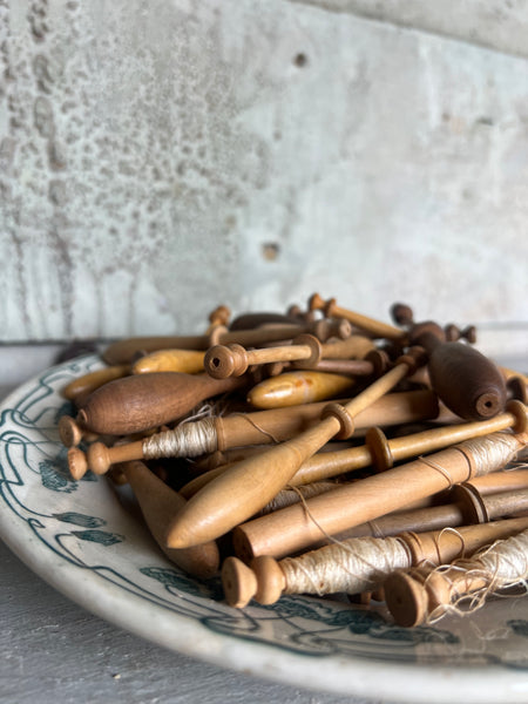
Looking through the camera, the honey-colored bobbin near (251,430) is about 25.4 cm away.
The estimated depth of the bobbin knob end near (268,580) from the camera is 19.1 cm.
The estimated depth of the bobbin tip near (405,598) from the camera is 19.1 cm.
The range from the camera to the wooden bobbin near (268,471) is 21.5 cm.
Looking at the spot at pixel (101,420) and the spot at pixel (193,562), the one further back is the spot at pixel (101,420).
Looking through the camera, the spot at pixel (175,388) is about 26.0 cm away.
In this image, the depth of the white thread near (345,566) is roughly 20.5 cm.
